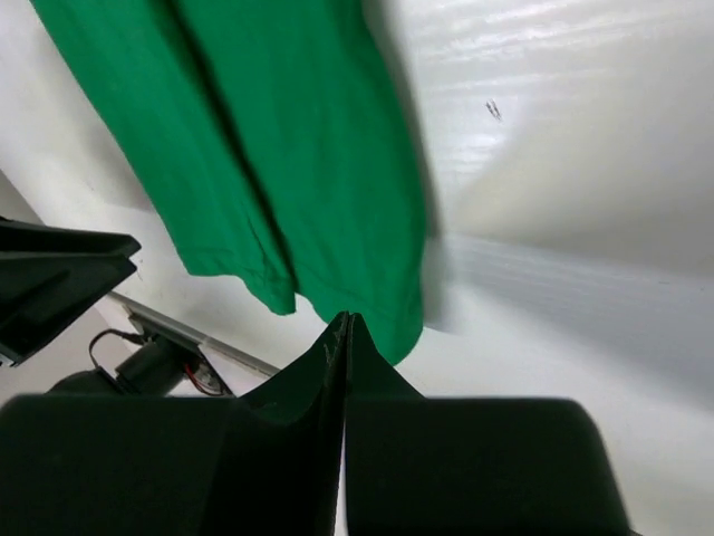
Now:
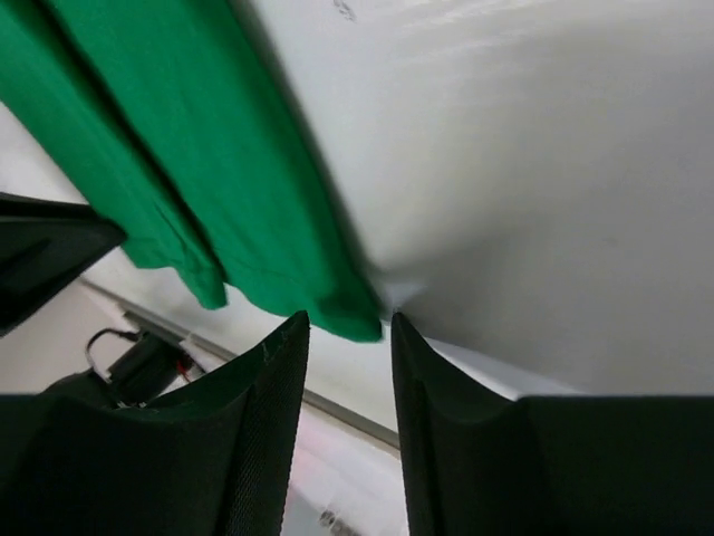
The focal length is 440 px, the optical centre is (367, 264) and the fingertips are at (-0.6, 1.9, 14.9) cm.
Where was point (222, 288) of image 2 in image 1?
[293, 297]
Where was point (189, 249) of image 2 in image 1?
[269, 261]
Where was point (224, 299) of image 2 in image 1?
[294, 307]
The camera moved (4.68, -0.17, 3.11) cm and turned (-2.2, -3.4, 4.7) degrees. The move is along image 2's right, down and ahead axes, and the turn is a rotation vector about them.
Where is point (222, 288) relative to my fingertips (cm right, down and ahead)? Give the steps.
Match in image 1: (293, 297)
Lens distortion: small
Without the rotation = (293, 297) rotated by (2.2, 3.4, -4.7) degrees = (322, 285)
Shift in x = 322 - 222 = 100 px
Pixels from centre = 322 - 367 = -45 px
Depth = (focal length × move right - pixels from centre × move ahead) / shift = (440 × 4.68 - (-45) × 3.11) / 100 = (2059.2 - (-139.95)) / 100 = 2199.15 / 100 = 22.0 cm
Right of the camera = (x - centre x) × depth / focal length = (222 - 367) × 22.0 / 440 = -7.2 cm
Down from the camera = (y - centre y) × depth / focal length = (288 - 264) × 22.0 / 440 = 1.2 cm
From the fingertips = (right, down, depth) - fingertips = (-7.2, 1.2, 22.0) - (-0.6, 1.9, 14.9) = (-6.6, -0.7, 7.1) cm
Is that point where the fingertips would close? no
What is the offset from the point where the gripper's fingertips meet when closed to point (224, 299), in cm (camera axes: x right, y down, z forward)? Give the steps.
Match in image 1: (294, 307)
Lens distortion: small
Without the rotation = (294, 307) rotated by (2.2, 3.4, -4.7) degrees = (324, 294)
Shift in x = 324 - 224 = 100 px
Pixels from centre = 324 - 367 = -43 px
Depth = (focal length × move right - pixels from centre × move ahead) / shift = (440 × 4.68 - (-43) × 3.11) / 100 = (2059.2 - (-133.73)) / 100 = 2192.93 / 100 = 21.9 cm
Right of the camera = (x - centre x) × depth / focal length = (224 - 367) × 21.9 / 440 = -7.1 cm
Down from the camera = (y - centre y) × depth / focal length = (299 - 264) × 21.9 / 440 = 1.7 cm
From the fingertips = (right, down, depth) - fingertips = (-7.1, 1.7, 21.9) - (-0.6, 1.9, 14.9) = (-6.5, -0.2, 7.0) cm
Is that point where the fingertips would close? no
